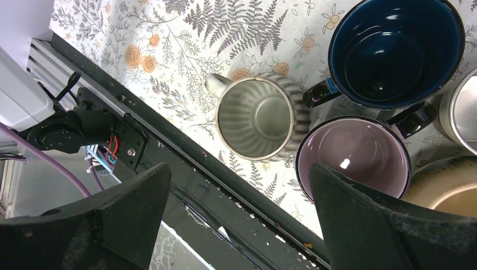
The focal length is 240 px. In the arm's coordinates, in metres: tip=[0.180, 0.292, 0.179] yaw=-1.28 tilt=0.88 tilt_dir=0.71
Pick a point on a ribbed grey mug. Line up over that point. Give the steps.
Ribbed grey mug: pixel (262, 113)
Going straight down, the gripper lands at: (285, 148)
Gap right in the picture ≈ -0.054 m
Gap up in the picture ≈ 0.034 m
Picture right, in the arm's axes = (cos(yaw), sin(yaw)) = (cos(-1.28), sin(-1.28)) = (0.287, -0.958)
Picture up, in the arm's axes = (-sin(yaw), cos(yaw)) = (0.958, 0.287)
Move = gap right × picture right + gap up × picture up = -0.054 × (0.287, -0.958) + 0.034 × (0.958, 0.287) = (0.017, 0.061) m
New position = tip + move = (0.180, 0.292) + (0.017, 0.061) = (0.197, 0.353) m
Distance to move = √(0.017² + 0.061²) = 0.063 m
Already lined up (within 0.02 m)? 0.063 ≥ 0.02, so no
